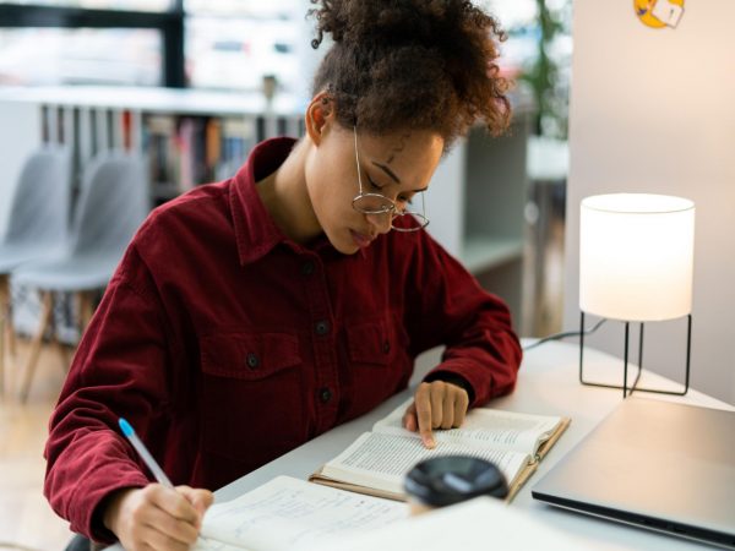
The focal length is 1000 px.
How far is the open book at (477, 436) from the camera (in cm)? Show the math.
Edges: (310, 479), (570, 420)
Physical span ≈ 36.1 cm
Span in the image = √((570 - 310)² + (479 - 420)²) = 267 px
Distance from the camera = focal length × physical span / span in the image = 1000 × 36.1 / 267 = 135.2 cm
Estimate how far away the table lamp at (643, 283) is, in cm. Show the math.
Edges: (637, 193), (637, 392)
Physical span ≈ 31.1 cm
Span in the image = 392 - 193 = 199 px
Distance from the camera = focal length × physical span / span in the image = 1000 × 31.1 / 199 = 156.3 cm
